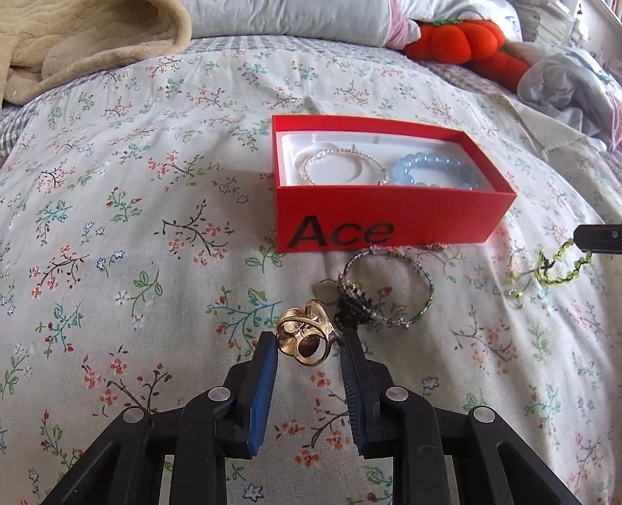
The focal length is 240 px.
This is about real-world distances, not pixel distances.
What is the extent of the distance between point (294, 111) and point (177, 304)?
0.977ft

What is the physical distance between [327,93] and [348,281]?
1.123 ft

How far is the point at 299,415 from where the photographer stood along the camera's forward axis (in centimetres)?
13.1

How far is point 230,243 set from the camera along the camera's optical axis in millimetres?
193

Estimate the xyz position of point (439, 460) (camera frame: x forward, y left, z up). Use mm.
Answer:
(49, -30, -46)

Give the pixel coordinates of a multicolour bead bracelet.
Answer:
(392, 287)

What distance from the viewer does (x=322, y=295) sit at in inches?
7.11

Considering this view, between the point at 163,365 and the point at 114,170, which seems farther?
the point at 114,170

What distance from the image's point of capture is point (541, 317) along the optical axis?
0.580 feet

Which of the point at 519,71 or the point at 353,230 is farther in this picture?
the point at 519,71

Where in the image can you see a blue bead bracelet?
(431, 171)

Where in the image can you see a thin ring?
[326,291]

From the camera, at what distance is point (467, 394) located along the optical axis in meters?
0.132

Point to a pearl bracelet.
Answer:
[342,167]

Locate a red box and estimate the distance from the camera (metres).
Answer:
(388,217), 0.179 metres

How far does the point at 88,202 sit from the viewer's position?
19.8 cm

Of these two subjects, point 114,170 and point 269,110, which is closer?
point 114,170

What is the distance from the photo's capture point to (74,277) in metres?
0.154

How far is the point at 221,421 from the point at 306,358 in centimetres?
5.4

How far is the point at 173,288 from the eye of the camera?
0.166m

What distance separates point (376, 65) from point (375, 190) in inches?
16.24

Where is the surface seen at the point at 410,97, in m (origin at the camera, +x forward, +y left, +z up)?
(0.409, -0.169, 0.281)

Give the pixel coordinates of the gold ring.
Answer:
[305,338]
